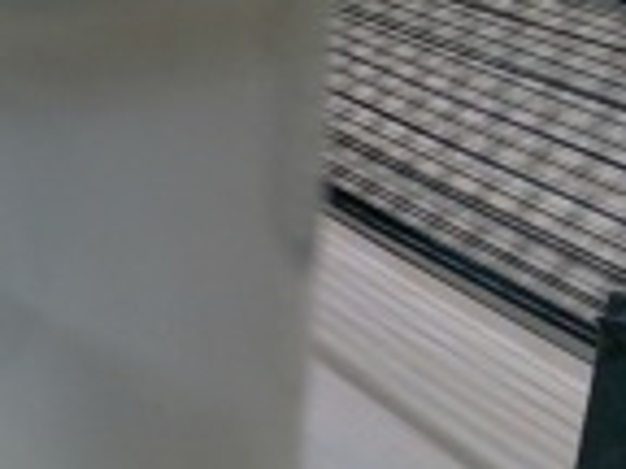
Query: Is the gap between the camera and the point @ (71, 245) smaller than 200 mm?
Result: Yes.
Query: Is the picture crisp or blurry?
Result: Blurry
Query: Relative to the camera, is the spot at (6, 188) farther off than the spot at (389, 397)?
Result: No.
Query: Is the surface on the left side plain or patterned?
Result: Plain
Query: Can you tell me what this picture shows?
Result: A blurry close view of a plain grey surface on the left, with a dark-and-light patterned area above a pale striped surface on the right, and a dark object at the right edge.
